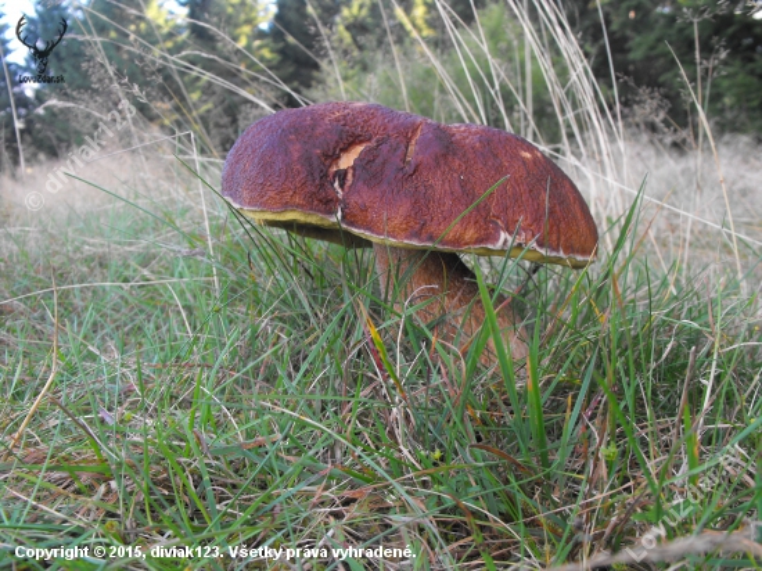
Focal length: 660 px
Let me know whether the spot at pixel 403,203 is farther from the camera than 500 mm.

No

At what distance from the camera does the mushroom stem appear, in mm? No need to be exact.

Approximately 344 mm

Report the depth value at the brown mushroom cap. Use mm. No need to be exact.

Approximately 274 mm

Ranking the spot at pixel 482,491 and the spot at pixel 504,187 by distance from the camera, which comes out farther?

The spot at pixel 504,187

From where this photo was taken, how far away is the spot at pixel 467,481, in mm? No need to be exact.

Approximately 240 mm

